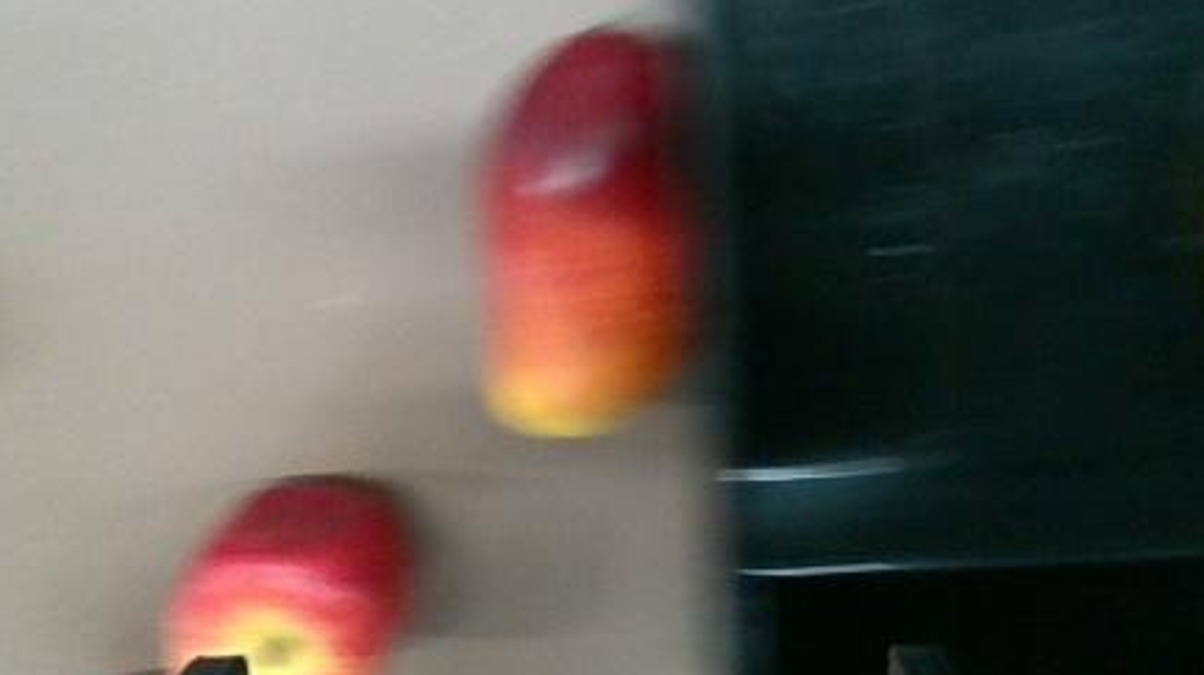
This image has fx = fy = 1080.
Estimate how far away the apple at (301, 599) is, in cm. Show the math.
Physical size ≈ 6.4 cm
Edge pixels: (197, 556), (395, 639)
Size in pixels = √((395 − 197)² + (639 − 556)²) = 215 px
Distance from the camera = focal length × physical size ÷ size in pixels = 1080 × 6.4 ÷ 215 = 32.1 cm
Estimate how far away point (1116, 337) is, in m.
0.350
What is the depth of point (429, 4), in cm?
32.2
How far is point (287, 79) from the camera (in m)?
0.328
